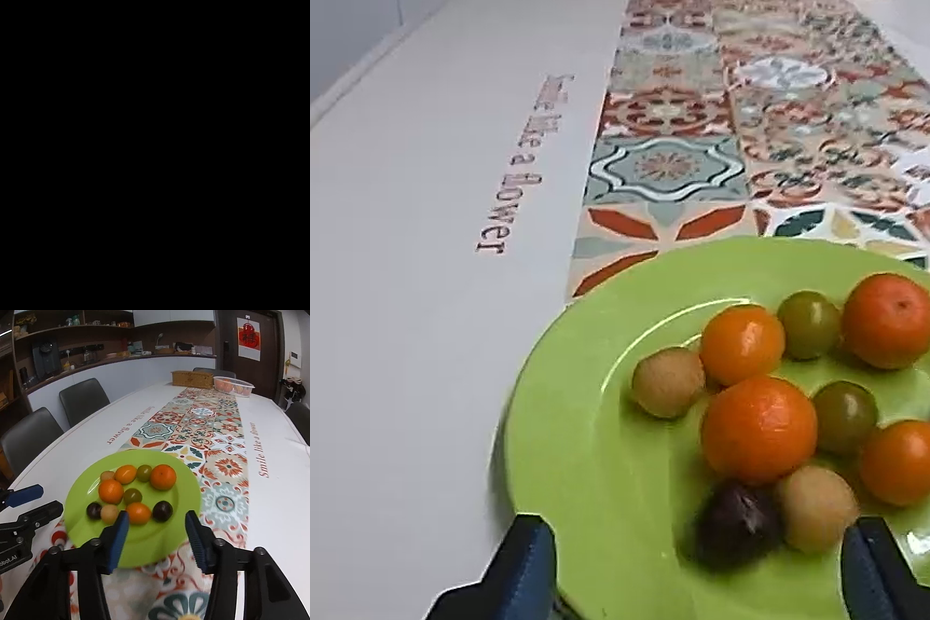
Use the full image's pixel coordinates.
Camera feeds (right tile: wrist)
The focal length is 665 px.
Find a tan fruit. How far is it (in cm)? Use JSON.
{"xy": [819, 508], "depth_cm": 20.3}
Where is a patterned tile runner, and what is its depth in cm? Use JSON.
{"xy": [773, 114], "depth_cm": 47.9}
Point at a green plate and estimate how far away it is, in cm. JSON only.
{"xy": [596, 472], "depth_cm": 22.8}
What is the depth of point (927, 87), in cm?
55.1
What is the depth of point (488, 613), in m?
0.091
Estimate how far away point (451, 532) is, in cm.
22.1
